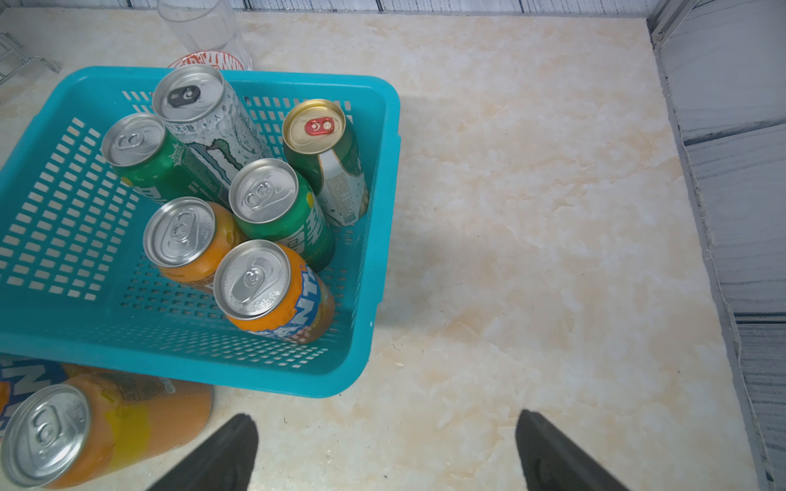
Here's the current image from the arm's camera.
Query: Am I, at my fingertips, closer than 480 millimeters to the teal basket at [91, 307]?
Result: Yes.
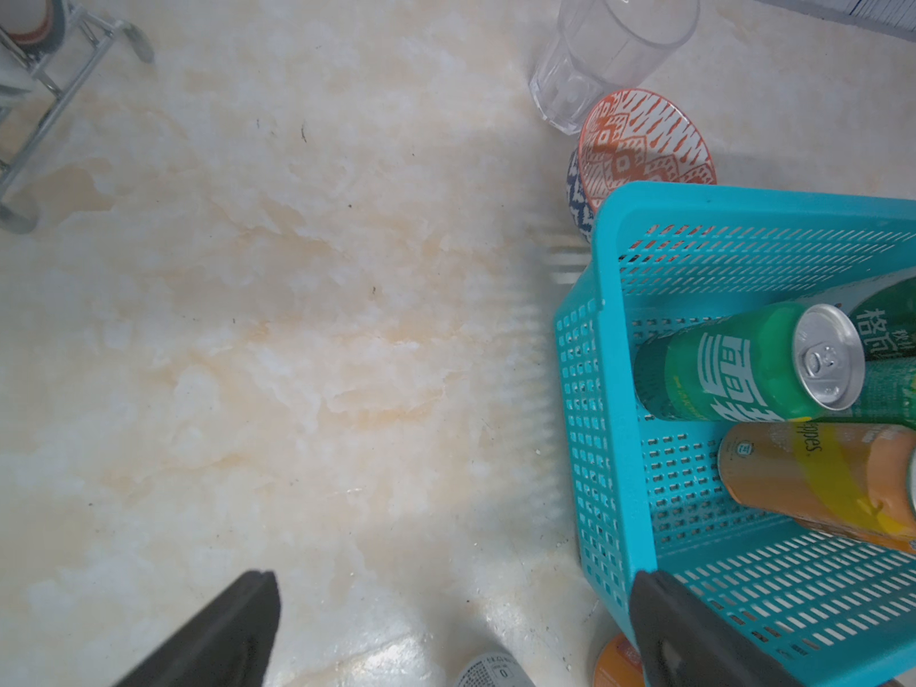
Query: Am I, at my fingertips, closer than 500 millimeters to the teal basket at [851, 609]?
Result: Yes.
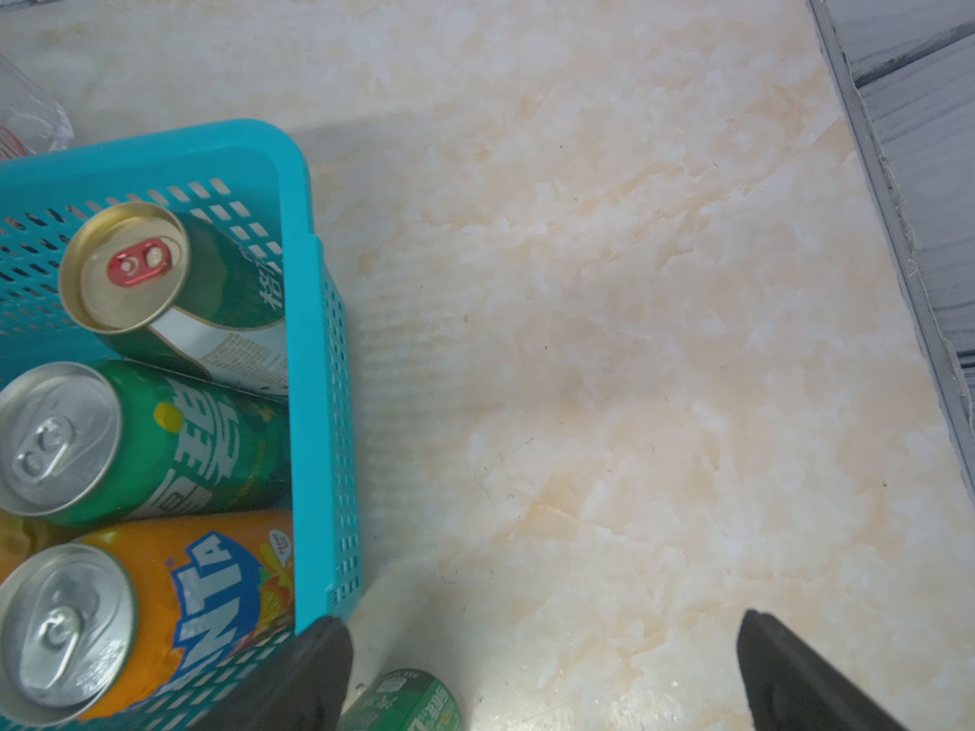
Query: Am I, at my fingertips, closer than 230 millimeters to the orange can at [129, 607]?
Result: Yes.
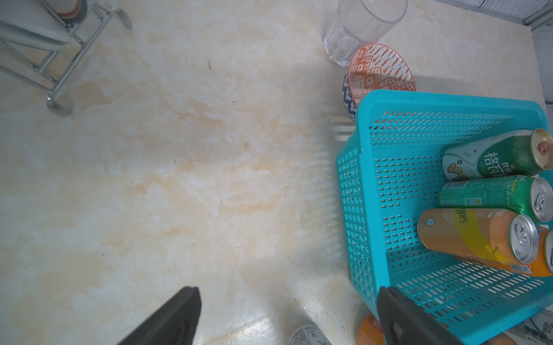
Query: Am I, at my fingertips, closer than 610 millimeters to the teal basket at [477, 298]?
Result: Yes.
